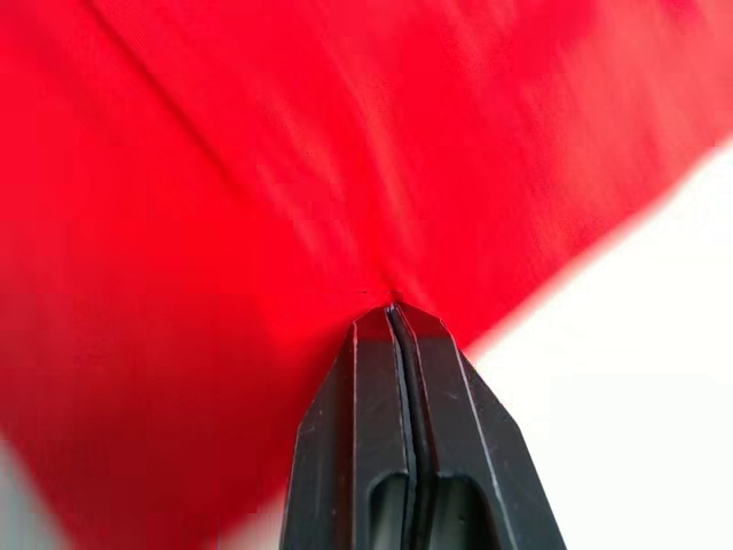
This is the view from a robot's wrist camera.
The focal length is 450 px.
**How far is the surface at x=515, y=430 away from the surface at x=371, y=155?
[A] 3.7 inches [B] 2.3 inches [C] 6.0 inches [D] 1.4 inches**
B

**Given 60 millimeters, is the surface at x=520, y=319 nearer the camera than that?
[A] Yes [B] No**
B

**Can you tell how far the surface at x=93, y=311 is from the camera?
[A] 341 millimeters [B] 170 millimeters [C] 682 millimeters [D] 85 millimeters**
D

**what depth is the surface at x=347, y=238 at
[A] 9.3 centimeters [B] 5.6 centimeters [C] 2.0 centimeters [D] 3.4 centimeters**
A

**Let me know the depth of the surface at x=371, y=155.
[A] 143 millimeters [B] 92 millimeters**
B

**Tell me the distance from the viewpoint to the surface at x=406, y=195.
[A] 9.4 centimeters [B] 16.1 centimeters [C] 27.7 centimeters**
A

